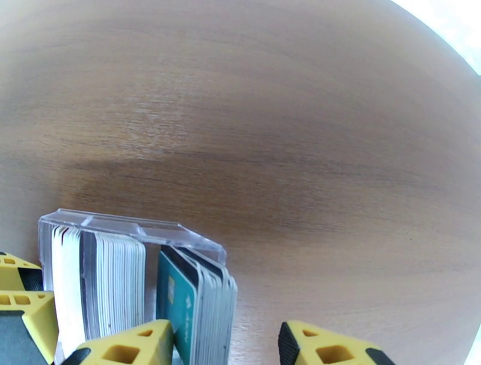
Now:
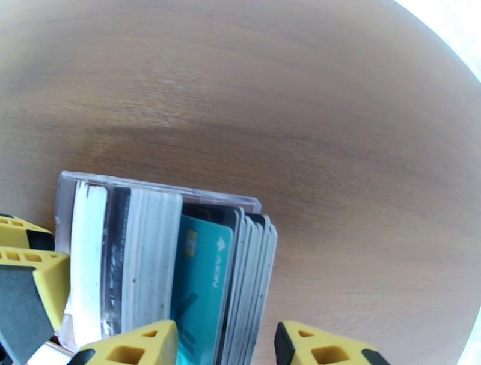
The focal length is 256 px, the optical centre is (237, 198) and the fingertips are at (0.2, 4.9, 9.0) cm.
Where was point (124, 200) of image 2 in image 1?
[93, 250]
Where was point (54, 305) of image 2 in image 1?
[45, 342]
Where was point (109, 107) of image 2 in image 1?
[85, 141]
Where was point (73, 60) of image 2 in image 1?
[49, 92]
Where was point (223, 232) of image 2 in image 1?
[190, 289]
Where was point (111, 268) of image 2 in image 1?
[92, 309]
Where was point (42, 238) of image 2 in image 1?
[34, 274]
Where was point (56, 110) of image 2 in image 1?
[37, 146]
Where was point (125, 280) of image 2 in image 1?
[102, 325]
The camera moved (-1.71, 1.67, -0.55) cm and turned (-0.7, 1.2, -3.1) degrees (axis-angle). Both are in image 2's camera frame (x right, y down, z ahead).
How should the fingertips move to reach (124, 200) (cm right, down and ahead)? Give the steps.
Match in image 1: (93, 250)
Lens distortion: too large to triangulate
Depth ≈ 9.8 cm
Right of the camera ≈ -4.7 cm
Down from the camera ≈ 0.1 cm
Offset = (right, down, depth) - fingertips = (-4.7, 0.1, 9.8) - (0.2, 4.9, 9.0) = (-4.9, -4.8, 0.8) cm
Is that point where the fingertips would close? no
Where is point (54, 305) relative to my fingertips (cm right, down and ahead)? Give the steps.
Match in image 1: (45, 342)
Lens distortion: too large to triangulate
Depth ≈ 8.4 cm
Right of the camera ≈ -8.5 cm
Down from the camera ≈ 5.0 cm
Offset = (right, down, depth) - fingertips = (-8.5, 5.0, 8.4) - (0.2, 4.9, 9.0) = (-8.7, 0.1, -0.6) cm
Is that point where the fingertips would close? no
